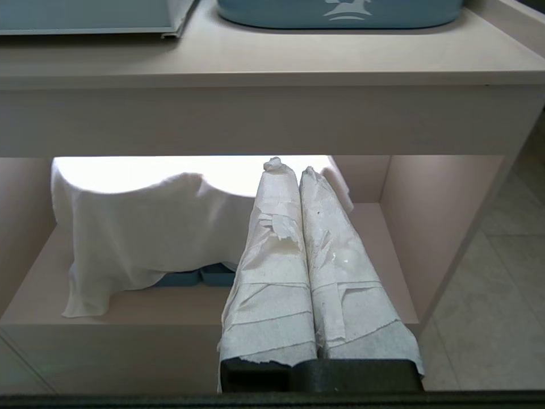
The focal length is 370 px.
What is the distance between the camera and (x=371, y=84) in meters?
0.370

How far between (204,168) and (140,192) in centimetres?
11.4

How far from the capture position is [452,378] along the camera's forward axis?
1.015 metres

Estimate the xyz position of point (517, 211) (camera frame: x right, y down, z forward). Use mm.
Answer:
(969, 26, 1469)

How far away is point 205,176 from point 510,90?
433 millimetres

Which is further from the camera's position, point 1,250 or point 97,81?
point 1,250

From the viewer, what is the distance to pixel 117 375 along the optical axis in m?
0.841

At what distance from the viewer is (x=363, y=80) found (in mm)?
367

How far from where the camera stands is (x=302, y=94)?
37.9cm

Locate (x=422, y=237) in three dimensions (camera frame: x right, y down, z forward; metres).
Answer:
(0.275, 0.061, 0.680)

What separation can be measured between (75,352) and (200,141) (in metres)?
0.612

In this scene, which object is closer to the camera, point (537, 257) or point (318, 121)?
point (318, 121)

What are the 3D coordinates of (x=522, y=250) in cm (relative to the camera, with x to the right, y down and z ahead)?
(90.0, 16.5, 133.4)

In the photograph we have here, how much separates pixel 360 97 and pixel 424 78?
0.064 m

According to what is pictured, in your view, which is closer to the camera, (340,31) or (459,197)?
(340,31)

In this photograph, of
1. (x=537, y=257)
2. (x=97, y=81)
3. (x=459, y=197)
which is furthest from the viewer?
(x=537, y=257)

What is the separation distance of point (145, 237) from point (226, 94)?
1.215 feet

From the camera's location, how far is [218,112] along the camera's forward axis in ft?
1.286

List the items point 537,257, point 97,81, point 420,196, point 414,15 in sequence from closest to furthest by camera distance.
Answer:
point 97,81 < point 414,15 < point 420,196 < point 537,257

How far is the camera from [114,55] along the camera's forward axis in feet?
1.287

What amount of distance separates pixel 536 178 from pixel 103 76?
1.803 metres

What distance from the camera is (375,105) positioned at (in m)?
0.391

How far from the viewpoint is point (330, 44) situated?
417mm
